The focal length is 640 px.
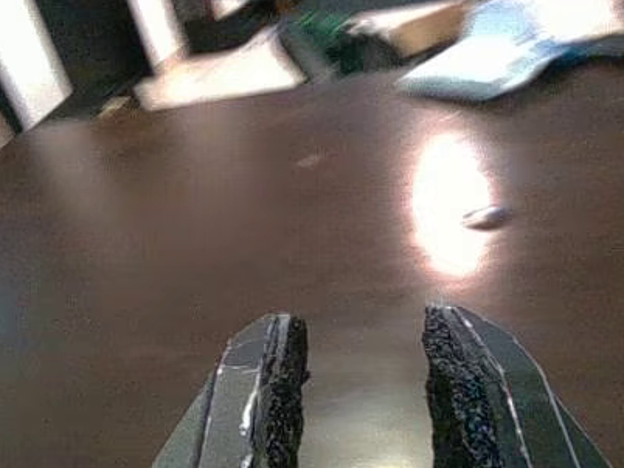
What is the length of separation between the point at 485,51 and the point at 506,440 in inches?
26.29

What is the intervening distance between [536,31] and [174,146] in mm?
436

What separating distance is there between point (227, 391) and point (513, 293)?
1.089ft

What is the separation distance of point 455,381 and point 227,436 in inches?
1.33

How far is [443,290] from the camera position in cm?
40.6

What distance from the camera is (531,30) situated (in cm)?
67.6

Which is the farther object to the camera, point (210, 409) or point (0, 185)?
point (0, 185)

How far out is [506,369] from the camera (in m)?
0.086

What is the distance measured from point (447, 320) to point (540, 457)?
0.033 metres

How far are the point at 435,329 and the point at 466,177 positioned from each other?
0.436 metres

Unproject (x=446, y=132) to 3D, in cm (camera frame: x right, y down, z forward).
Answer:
(12.8, -9.7, 60.9)

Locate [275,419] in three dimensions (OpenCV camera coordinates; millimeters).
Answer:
(-5, 25, 84)

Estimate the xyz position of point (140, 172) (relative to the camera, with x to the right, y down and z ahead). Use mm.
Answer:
(-207, -74, 752)

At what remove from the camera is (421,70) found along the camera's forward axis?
73.7cm

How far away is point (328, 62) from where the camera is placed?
109.5cm

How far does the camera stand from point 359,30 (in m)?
0.990

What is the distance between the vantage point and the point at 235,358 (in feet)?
0.305

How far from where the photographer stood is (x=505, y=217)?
1.510 feet

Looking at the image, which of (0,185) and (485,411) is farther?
(0,185)

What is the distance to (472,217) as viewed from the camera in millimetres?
471
